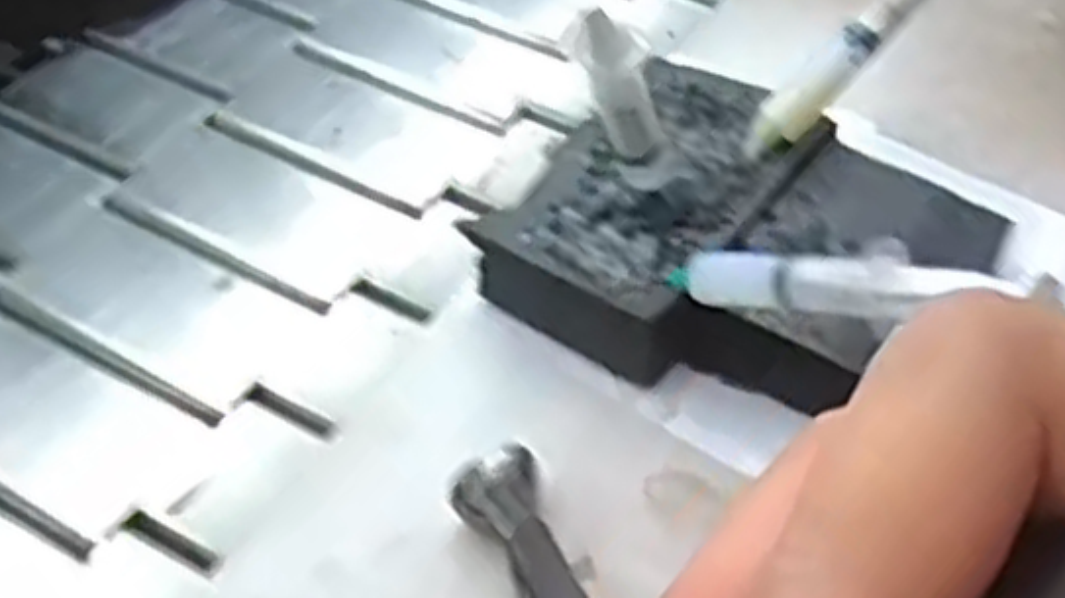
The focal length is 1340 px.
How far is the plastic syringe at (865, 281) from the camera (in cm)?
38.8
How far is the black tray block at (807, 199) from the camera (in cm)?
49.1
